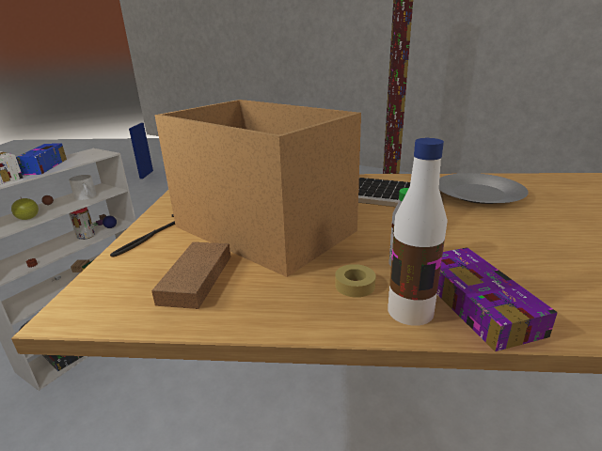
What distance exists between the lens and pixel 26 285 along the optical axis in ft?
7.43

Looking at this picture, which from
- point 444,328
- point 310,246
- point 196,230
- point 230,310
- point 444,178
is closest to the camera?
point 444,328

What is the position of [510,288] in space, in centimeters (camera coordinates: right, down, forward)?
(26.7, 8.1, 50.7)

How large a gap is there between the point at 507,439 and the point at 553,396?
0.30 metres

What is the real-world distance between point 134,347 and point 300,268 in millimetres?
266

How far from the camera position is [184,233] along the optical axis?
76.8 cm

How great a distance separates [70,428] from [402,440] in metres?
1.17

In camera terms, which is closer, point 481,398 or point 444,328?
point 444,328

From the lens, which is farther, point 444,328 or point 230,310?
point 230,310

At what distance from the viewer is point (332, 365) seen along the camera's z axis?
1644 mm

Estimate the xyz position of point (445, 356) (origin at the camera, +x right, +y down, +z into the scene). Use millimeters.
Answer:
(171, 156, 470)

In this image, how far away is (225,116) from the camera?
0.81m

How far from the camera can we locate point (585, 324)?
19.68 inches

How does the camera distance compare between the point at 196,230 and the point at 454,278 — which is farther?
the point at 196,230

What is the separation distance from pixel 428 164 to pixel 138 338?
0.41m

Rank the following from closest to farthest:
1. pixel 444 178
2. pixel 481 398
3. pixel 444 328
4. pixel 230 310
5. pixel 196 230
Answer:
pixel 444 328 → pixel 230 310 → pixel 196 230 → pixel 444 178 → pixel 481 398

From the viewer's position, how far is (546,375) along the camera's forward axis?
1.56 m

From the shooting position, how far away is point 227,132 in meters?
0.59

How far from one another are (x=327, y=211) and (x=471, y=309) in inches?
10.55

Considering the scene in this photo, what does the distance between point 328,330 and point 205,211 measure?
12.83 inches

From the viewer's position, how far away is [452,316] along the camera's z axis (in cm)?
52.2

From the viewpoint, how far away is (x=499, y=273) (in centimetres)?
53.8

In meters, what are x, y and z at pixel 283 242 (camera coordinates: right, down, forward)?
(-0.026, 0.026, 0.594)
